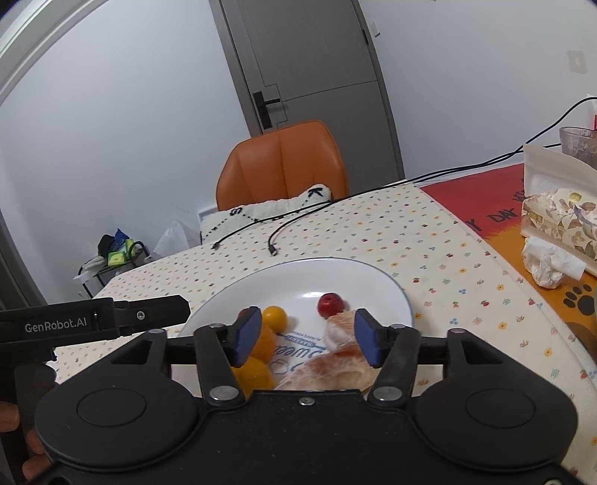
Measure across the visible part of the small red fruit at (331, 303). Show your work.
Physical size ≈ 2.5 cm
Endpoints: (317, 310), (342, 299)
Apparent size = √((342 − 317)² + (310 − 299)²) = 27 px
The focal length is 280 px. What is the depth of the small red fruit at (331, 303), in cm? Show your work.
Depth = focal length × physical size / apparent size = 280 × 2.5 / 27 = 25.9 cm
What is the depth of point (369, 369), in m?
0.17
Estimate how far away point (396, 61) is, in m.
1.23
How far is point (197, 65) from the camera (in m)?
1.37
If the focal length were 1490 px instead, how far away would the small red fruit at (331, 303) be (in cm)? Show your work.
Depth = focal length × physical size / apparent size = 1490 × 2.5 / 27 = 138.0 cm
